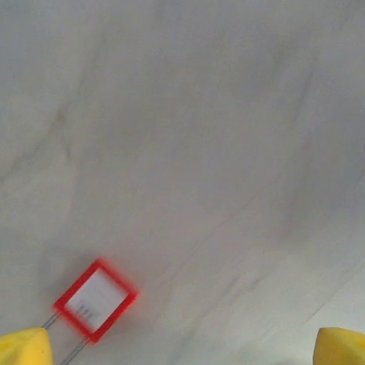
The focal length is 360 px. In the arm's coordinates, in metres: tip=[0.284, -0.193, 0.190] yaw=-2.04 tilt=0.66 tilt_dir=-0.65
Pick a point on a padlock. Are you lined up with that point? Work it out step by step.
Padlock: at (96, 299)
Where the gripper would land if lowered vertically: (149, 307)
Gap right in the picture ~ -0.037 m
Gap up in the picture ~ 0.007 m
Picture right, in the arm's axes = (cos(yaw), sin(yaw)) = (cos(-2.04), sin(-2.04)) = (-0.452, -0.892)
Picture up, in the arm's axes = (-sin(yaw), cos(yaw)) = (0.892, -0.452)
Move = gap right * picture right + gap up * picture up = -0.037 * (-0.452, -0.892) + 0.007 * (0.892, -0.452) = (0.023, 0.030) m
Target = tip + move = (0.284, -0.193) + (0.023, 0.030) = (0.307, -0.163) m
Distance to move = sqrt(0.023**2 + 0.030**2) = 0.038 m
Lined up (within 0.02 m)? 0.038 >= 0.02, so no
